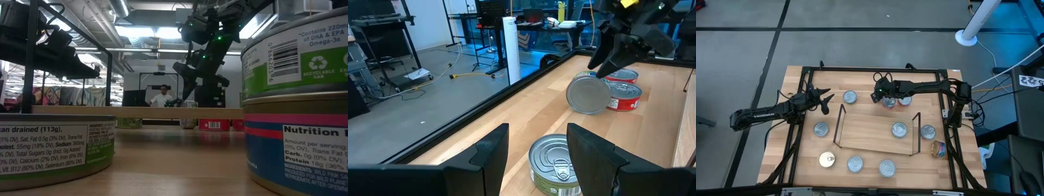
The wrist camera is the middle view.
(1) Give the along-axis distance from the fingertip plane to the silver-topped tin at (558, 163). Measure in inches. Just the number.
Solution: 3.5
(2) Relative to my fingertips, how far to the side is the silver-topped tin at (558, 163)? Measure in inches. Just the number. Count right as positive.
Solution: 1.4
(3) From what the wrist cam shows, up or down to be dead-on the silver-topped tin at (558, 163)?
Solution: down
